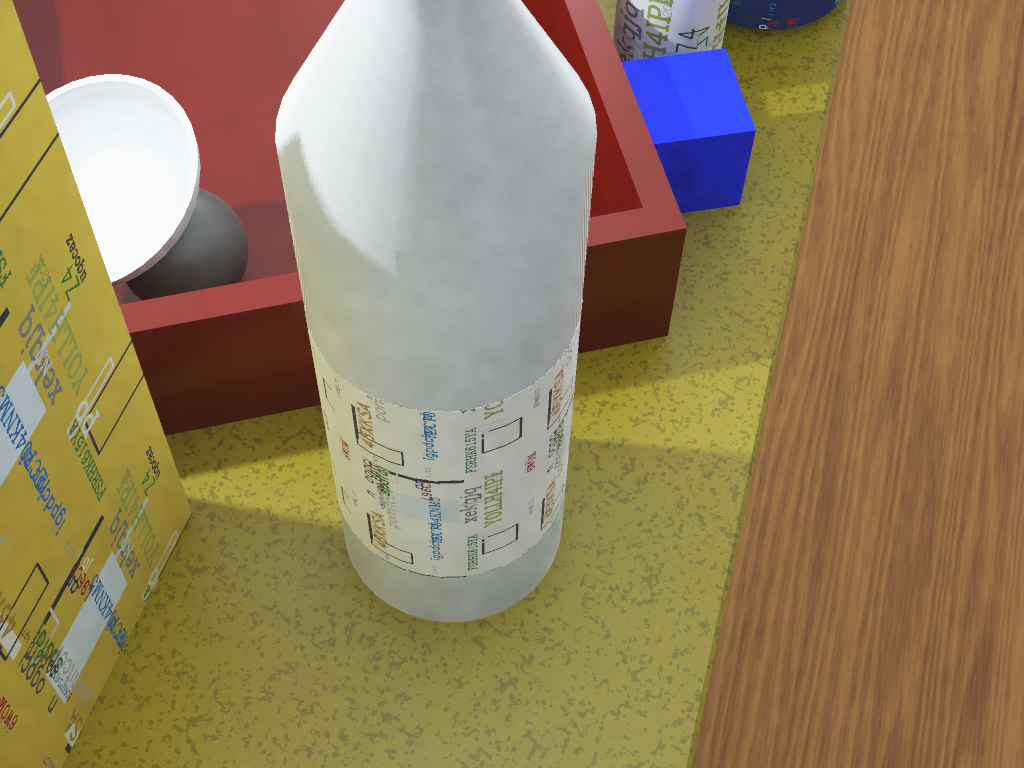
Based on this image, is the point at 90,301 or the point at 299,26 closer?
the point at 90,301

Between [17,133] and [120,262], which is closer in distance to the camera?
[17,133]

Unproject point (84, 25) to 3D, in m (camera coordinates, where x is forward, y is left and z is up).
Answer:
(0.752, 0.214, 0.179)

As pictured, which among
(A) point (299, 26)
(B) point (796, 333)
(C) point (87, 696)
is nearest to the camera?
(C) point (87, 696)

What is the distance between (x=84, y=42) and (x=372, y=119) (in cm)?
42.5

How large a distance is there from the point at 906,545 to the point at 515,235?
3.514ft

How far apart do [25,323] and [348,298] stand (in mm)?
95

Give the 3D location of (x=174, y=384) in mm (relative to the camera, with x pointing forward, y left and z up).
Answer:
(598, 134, 0)

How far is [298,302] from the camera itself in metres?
0.574

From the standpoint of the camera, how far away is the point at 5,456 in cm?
44.1

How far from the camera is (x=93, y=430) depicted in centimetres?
49.4

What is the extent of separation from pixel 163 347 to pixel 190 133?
86 mm

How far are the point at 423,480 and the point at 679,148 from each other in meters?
0.237

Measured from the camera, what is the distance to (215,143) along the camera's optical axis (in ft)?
2.333

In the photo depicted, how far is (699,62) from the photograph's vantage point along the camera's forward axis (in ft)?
2.224

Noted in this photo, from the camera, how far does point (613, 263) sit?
603mm

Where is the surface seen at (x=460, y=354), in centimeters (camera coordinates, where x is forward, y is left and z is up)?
(42.8, 1.5, 0.8)

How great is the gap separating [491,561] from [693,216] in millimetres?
226

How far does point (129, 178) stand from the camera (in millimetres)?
621

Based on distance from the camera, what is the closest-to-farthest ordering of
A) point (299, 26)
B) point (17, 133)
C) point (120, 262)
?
point (17, 133)
point (120, 262)
point (299, 26)

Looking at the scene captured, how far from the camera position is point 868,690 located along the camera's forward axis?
1.305 meters

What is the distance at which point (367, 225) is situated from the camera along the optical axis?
38.7cm
